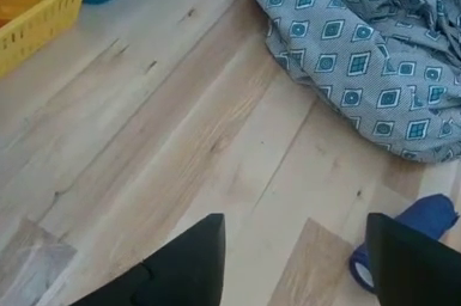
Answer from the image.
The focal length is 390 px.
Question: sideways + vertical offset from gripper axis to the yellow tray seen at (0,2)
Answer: 211 millimetres to the left and 70 millimetres up

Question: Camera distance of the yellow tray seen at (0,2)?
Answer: 288 millimetres

